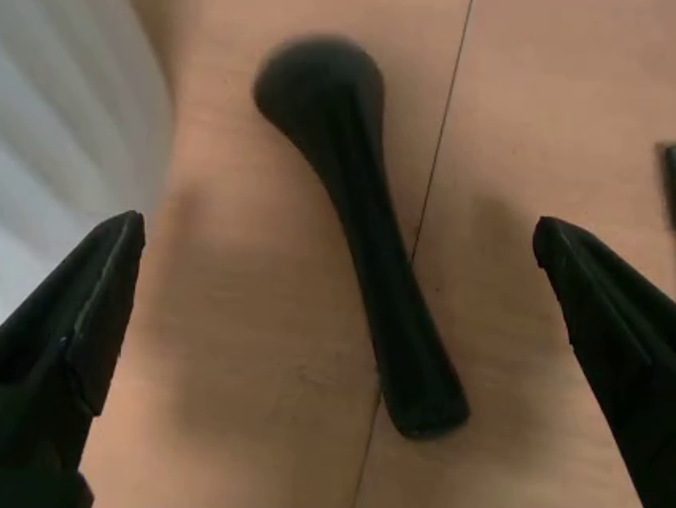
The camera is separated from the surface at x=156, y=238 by 173 mm.
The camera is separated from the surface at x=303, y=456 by 156 mm.
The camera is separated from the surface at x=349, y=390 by 163 mm.
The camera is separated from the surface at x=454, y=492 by 154 mm.
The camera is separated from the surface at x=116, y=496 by 152 mm.
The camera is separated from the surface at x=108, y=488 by 154 mm.
